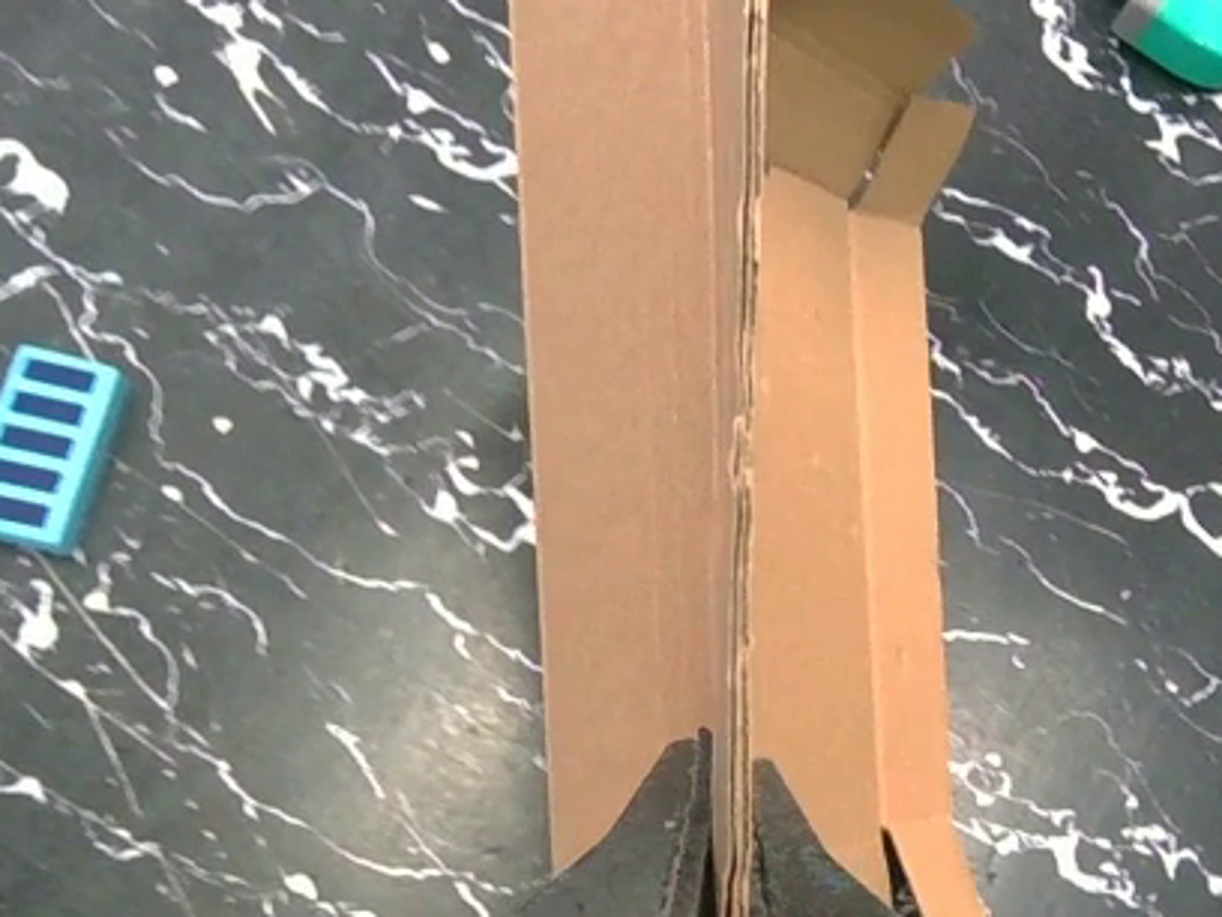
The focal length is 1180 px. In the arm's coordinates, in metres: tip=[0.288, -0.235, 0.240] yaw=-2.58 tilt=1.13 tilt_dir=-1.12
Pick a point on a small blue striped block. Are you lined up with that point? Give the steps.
Small blue striped block: pixel (37, 465)
Spot straight below the gripper: (578, 869)
Gap right in the picture ~ -0.164 m
Gap up in the picture ~ 0.114 m
Picture right, in the arm's axes = (cos(yaw), sin(yaw)) = (cos(-2.58), sin(-2.58)) = (-0.846, -0.533)
Picture up, in the arm's axes = (-sin(yaw), cos(yaw)) = (0.533, -0.846)
Move = gap right * picture right + gap up * picture up = -0.164 * (-0.846, -0.533) + 0.114 * (0.533, -0.846) = (0.200, -0.009) m
Goal = tip + move = (0.288, -0.235) + (0.200, -0.009) = (0.488, -0.244) m
Distance to move = sqrt(0.200**2 + (-0.009)**2) = 0.200 m
Lined up (within 0.02 m)? 0.200 >= 0.02, so no
